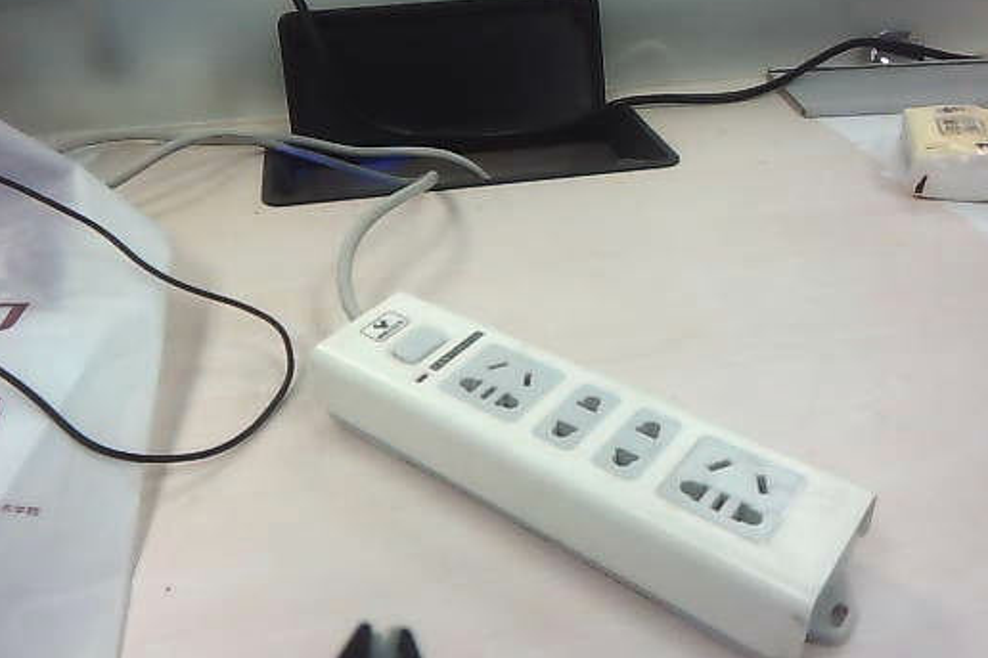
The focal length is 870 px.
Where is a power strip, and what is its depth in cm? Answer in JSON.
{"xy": [726, 530], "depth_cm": 24.8}
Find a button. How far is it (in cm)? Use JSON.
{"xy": [424, 339], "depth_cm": 33.4}
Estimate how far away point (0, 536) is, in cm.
27.7
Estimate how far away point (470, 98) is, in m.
0.608
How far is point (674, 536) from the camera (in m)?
0.249
